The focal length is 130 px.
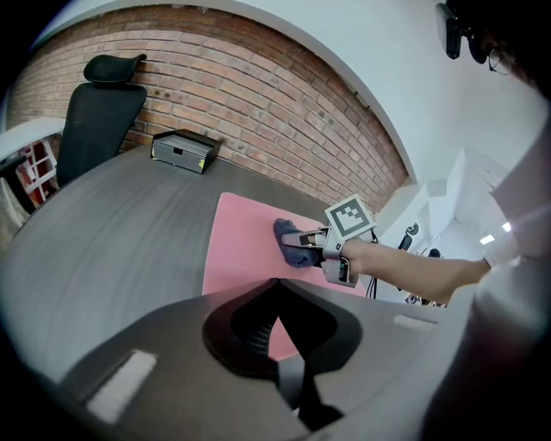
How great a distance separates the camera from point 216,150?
0.484 meters

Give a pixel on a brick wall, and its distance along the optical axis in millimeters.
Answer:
(284, 104), 493 millimeters

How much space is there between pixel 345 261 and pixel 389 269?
0.257 feet

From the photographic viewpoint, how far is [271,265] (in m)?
0.260

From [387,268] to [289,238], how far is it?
0.648ft

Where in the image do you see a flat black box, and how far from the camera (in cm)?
(182, 149), 33.1 cm

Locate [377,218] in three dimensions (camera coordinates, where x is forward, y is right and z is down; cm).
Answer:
(117.2, 107.5, -1.2)

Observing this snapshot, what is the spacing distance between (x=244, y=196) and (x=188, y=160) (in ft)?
0.737

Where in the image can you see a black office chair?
[98,113]

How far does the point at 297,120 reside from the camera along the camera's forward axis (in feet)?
1.806

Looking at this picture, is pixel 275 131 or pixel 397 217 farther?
pixel 397 217

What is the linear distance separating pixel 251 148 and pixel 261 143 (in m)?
0.058

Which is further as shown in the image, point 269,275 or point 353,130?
point 353,130

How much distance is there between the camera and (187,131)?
17.82 inches

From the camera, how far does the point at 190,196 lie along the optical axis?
0.964 feet

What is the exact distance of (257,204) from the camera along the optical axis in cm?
41.8

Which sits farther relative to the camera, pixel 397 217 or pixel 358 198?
pixel 397 217

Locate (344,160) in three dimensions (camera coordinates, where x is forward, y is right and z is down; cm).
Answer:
(73.5, 44.5, -38.9)

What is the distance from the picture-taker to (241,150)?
59.7 cm

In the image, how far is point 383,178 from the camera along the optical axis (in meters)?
0.887
